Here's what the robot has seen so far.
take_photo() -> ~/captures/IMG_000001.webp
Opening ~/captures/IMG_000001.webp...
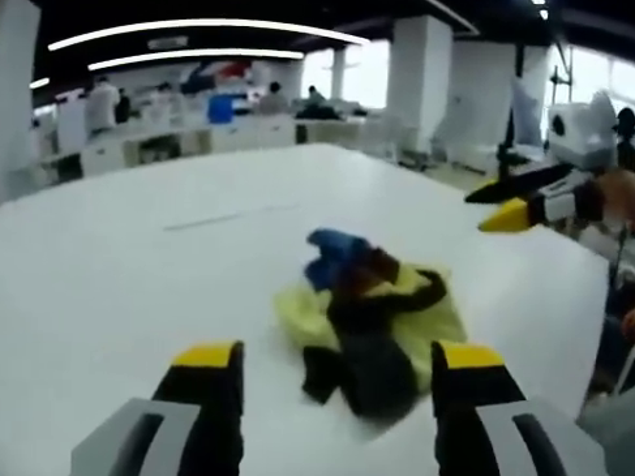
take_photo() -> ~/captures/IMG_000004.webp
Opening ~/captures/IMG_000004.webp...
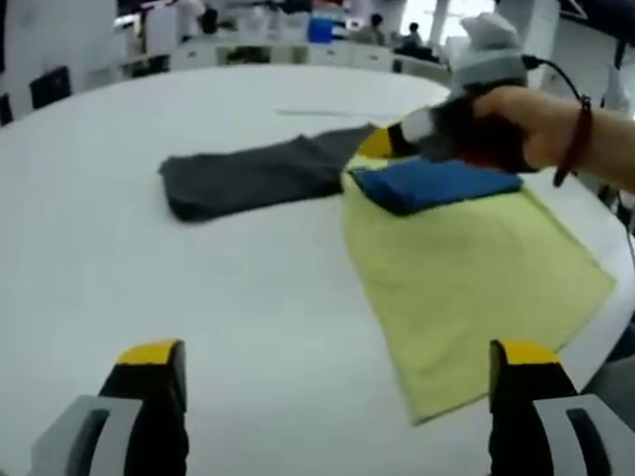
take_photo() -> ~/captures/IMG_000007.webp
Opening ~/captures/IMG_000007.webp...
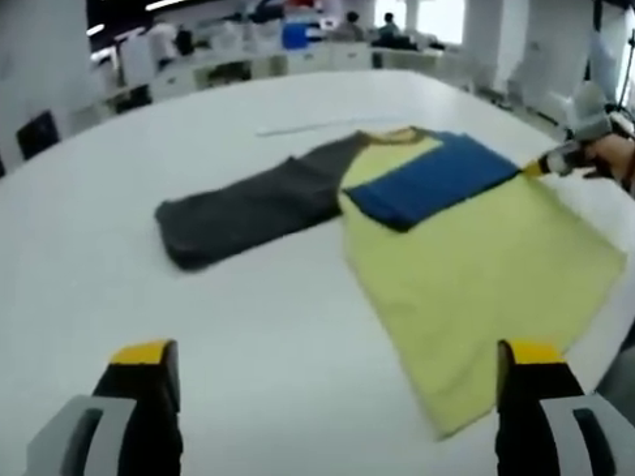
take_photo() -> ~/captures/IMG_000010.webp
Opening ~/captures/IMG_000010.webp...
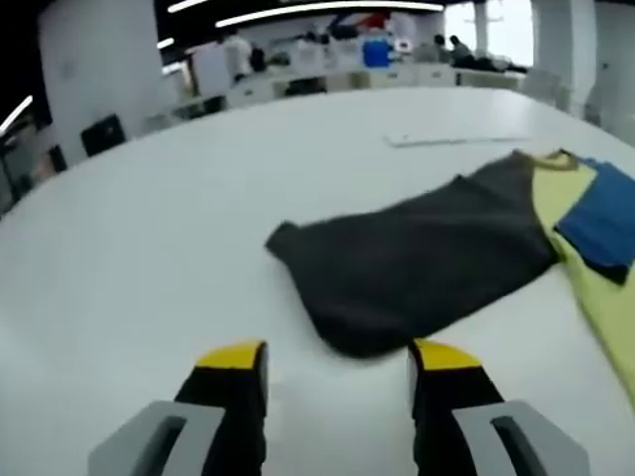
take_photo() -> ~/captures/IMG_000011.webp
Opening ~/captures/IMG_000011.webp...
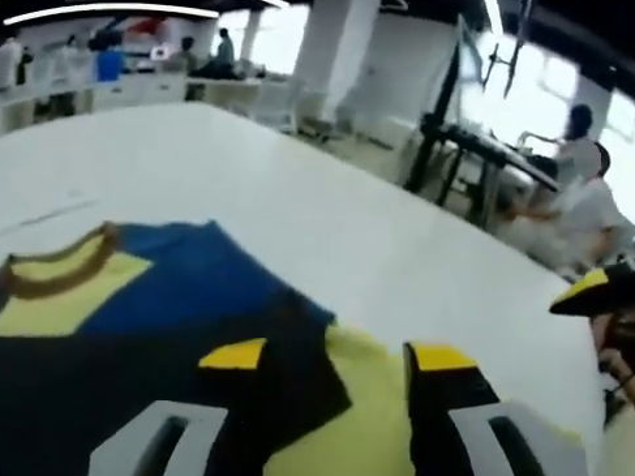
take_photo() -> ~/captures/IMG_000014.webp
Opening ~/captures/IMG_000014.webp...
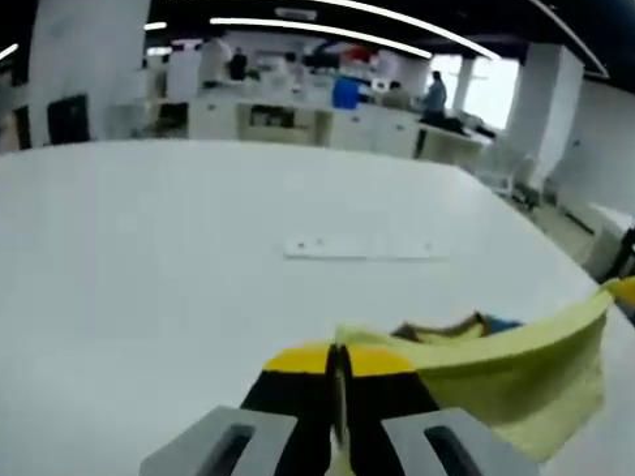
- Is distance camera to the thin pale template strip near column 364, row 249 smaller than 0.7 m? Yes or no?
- Yes.
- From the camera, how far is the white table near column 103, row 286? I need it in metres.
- That's 0.28 m.
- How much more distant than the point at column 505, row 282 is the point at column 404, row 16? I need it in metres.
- Roughly 3.15 m.
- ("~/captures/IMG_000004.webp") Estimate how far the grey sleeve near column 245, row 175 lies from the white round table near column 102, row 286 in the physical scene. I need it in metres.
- About 0.20 m apart.
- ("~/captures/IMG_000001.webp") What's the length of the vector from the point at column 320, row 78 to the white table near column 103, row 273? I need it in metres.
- It comes to 6.36 m.
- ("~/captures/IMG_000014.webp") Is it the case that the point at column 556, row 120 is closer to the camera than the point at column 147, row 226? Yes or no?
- No.
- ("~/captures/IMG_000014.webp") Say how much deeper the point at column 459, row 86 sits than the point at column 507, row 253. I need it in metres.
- Around 4.29 m, I think.
